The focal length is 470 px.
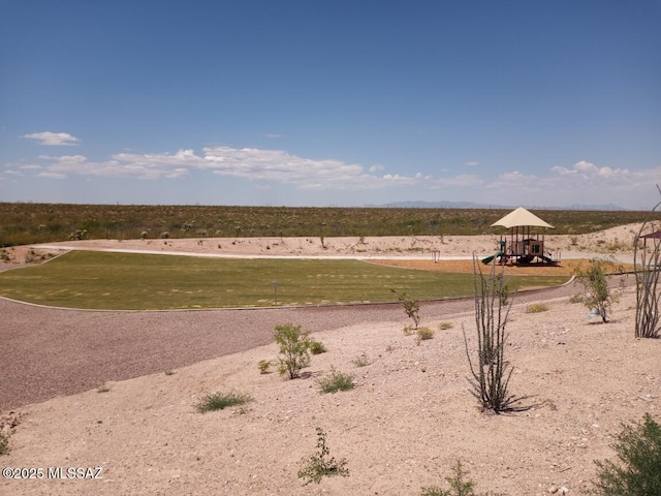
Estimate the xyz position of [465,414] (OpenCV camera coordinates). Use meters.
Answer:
(2.04, 2.53, 7.15)

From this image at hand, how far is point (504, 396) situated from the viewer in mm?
7234

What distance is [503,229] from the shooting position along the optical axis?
184 ft

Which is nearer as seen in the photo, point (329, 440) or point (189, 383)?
point (329, 440)

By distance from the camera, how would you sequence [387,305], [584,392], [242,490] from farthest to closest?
1. [387,305]
2. [584,392]
3. [242,490]

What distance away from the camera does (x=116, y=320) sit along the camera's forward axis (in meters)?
17.0

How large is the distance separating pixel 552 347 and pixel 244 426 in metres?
6.17

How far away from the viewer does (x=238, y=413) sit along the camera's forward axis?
8.54 metres

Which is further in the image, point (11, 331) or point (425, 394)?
point (11, 331)

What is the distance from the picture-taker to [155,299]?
20.7 metres

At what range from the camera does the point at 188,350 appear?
1377 centimetres

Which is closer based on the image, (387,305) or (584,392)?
(584,392)

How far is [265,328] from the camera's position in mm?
16094

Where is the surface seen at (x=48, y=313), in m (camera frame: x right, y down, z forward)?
(-10.79, 2.51, 18.02)

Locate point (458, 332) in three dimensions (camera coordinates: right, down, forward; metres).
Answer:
(3.47, 2.29, 12.84)

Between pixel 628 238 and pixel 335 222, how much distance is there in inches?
1329

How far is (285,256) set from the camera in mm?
36250

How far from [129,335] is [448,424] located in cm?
1178

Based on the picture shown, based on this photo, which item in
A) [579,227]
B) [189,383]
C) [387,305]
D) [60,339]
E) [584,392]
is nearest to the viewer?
[584,392]

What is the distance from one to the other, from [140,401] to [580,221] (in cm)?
7865

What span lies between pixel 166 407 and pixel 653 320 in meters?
9.76

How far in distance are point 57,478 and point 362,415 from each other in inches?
181

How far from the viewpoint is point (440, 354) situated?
10.5m
